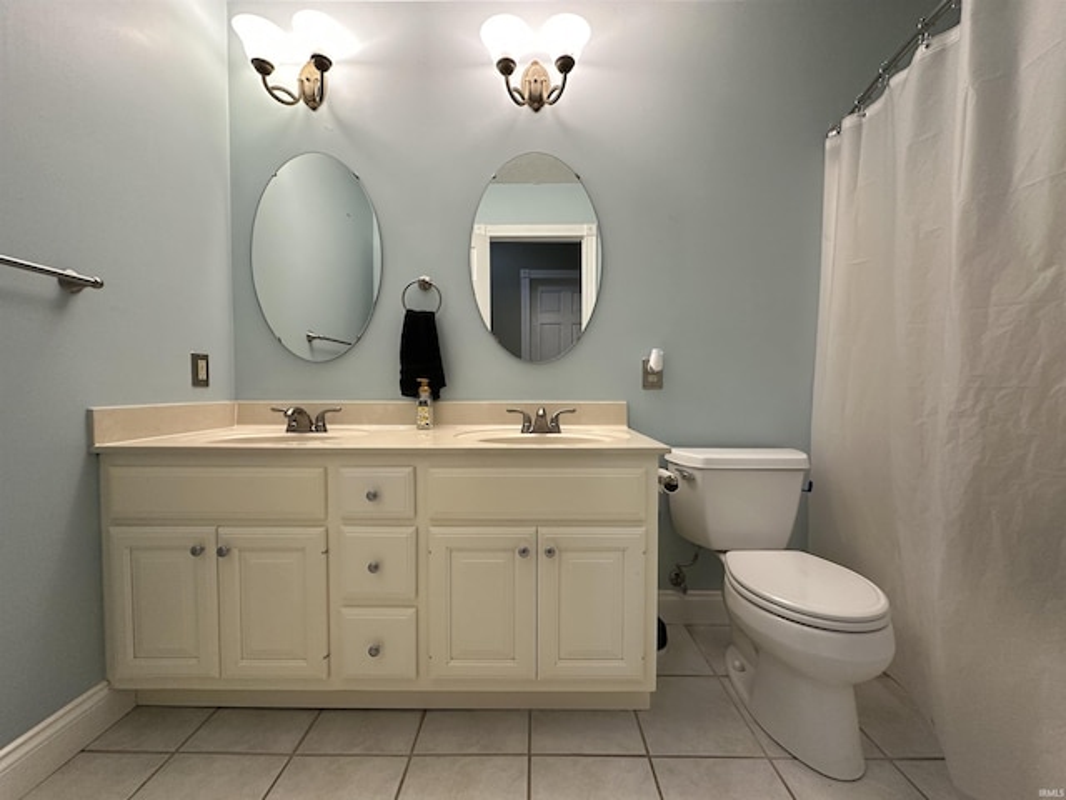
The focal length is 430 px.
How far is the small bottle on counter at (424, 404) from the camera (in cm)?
157.5
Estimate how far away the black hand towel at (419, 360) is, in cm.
160.4
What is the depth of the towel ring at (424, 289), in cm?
164.0
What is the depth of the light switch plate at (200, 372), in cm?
148.0
